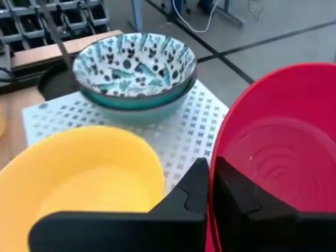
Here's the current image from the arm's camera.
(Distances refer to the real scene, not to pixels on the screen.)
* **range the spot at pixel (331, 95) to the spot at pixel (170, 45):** 7.0 inches
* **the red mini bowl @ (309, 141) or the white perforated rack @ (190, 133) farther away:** the white perforated rack
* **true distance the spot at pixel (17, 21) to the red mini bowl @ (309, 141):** 87.8 inches
